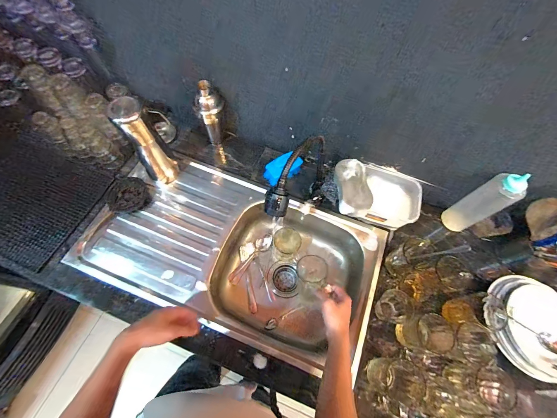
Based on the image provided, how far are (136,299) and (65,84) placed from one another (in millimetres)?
547

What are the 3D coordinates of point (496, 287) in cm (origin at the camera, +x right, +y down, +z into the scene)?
(54.3, 19.6, 64.9)

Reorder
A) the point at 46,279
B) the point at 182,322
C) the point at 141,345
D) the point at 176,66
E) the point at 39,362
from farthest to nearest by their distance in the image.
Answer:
the point at 39,362 > the point at 176,66 > the point at 46,279 > the point at 182,322 > the point at 141,345

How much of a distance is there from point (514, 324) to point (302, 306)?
0.51 metres

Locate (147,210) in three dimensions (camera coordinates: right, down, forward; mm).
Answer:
(-354, 3, 704)

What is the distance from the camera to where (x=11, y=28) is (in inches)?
28.57

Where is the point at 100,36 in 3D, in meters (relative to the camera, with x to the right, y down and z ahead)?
(-0.481, -0.467, 0.706)

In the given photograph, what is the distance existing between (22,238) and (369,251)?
116.2 centimetres

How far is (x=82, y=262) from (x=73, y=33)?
1.944 ft

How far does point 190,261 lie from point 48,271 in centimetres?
33.2

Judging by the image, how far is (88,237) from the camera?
66.8cm

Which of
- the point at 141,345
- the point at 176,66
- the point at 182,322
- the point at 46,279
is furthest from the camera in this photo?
the point at 176,66

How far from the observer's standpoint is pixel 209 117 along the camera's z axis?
0.73m

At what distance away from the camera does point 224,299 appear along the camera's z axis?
0.70 m

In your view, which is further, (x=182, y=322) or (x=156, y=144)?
(x=156, y=144)

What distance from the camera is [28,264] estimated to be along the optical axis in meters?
0.97

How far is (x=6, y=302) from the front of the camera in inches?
40.14

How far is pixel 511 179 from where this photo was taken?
0.57 meters

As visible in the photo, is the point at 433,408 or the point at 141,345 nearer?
the point at 141,345

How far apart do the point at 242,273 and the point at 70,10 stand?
801 millimetres

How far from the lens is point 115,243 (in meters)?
0.67

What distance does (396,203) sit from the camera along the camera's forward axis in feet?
2.41
